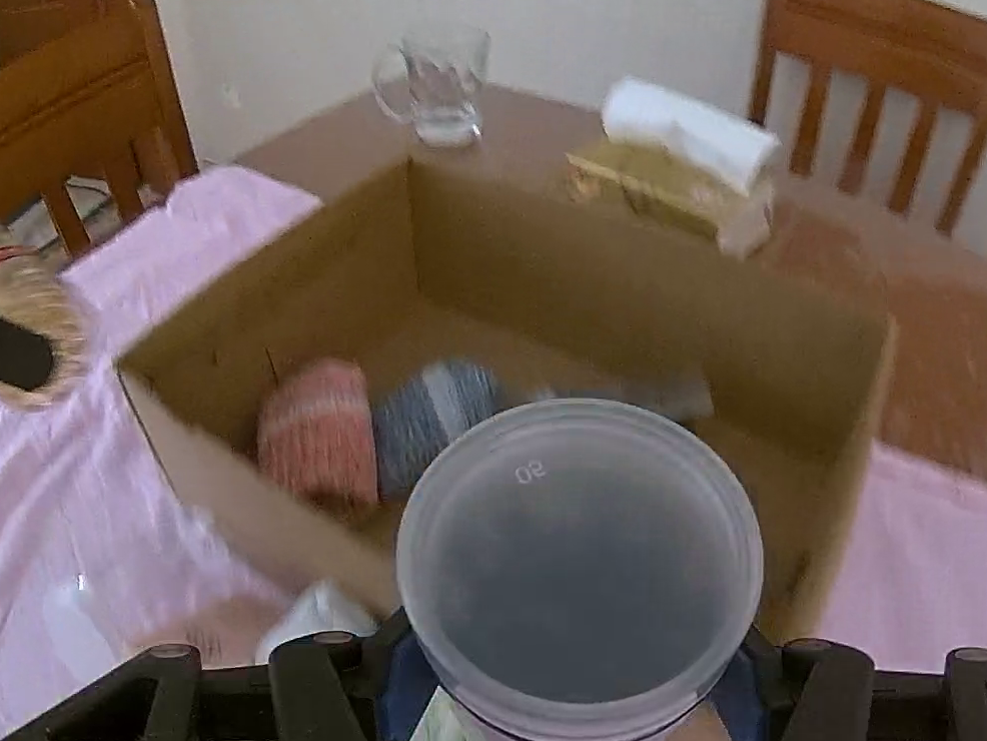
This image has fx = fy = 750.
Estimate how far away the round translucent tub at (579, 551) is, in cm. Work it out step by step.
Real span ≈ 5.3 cm
Edge pixels: (418, 484), (716, 682)
Apparent span = sqrt((716 - 418)^2 + (682 - 484)^2) = 358 px
Depth = focal length * real span / apparent span = 750 * 5.3 / 358 = 11.1 cm
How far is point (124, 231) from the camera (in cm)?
51.9
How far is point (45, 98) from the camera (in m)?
0.585
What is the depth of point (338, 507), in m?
0.341
